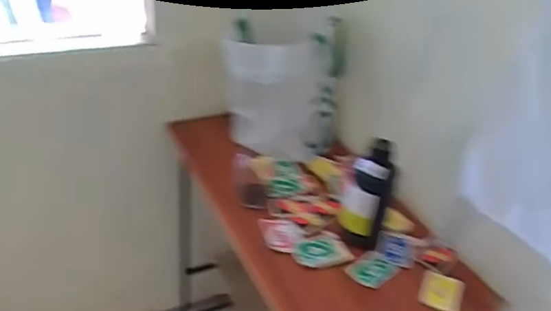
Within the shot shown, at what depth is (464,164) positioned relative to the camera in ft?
3.187

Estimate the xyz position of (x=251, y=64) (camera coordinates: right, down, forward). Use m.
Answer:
(-0.053, -0.199, 1.185)

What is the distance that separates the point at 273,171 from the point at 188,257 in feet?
1.538

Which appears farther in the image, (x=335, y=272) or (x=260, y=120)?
(x=260, y=120)

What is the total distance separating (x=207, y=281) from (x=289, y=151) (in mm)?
575

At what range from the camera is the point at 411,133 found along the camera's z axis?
1.093m

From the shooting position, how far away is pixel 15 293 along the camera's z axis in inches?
62.13

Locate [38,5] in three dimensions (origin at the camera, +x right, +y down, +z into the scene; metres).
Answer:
(-0.982, -0.621, 2.244)

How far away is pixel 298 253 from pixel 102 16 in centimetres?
130.5

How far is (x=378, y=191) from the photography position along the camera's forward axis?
3.309 ft

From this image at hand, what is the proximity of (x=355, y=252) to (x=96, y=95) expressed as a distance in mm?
980

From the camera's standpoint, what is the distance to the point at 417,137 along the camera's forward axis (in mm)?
1079

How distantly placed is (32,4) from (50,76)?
950mm

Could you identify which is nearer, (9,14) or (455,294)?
(455,294)

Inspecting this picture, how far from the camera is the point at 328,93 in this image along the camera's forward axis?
3.993 ft

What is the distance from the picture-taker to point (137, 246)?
5.838ft

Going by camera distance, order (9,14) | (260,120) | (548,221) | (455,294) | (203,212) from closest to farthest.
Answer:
(548,221) < (455,294) < (260,120) < (203,212) < (9,14)

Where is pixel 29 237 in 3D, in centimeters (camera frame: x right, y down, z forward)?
(-72.2, 24.1, 159.1)

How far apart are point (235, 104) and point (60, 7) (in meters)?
0.987

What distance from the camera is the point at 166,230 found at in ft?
5.912

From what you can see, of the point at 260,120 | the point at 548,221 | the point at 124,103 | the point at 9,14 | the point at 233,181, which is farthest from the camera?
the point at 9,14

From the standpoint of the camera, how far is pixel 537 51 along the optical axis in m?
0.821

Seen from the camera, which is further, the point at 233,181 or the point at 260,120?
the point at 260,120
